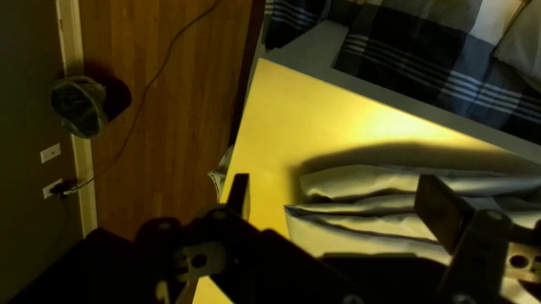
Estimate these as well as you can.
The depth of the surface at 180,184 minus the depth of the surface at 495,178 comes out to 1.6 meters.
A string stretched from the surface at 165,282 to the surface at 134,123 would measure 1.8 meters.
Relative to the camera, the surface at 46,216 sits at a depth of 1.8 meters.
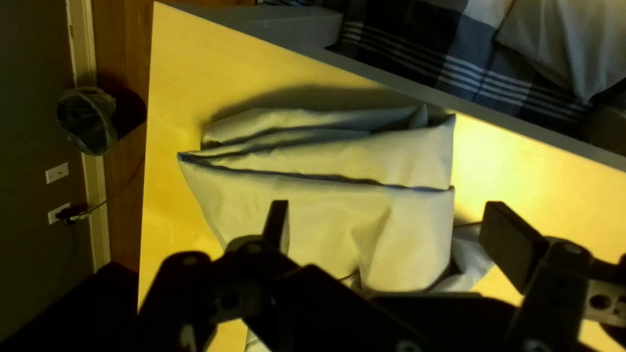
The depth of the surface at 34,86 minus the depth of the surface at 355,24 comes out to 0.9 meters.
A string stretched from the surface at 34,86 to the surface at 355,24 would measure 1.5 meters.
Relative to the camera, the surface at 577,138 sits at a depth of 0.6 meters.
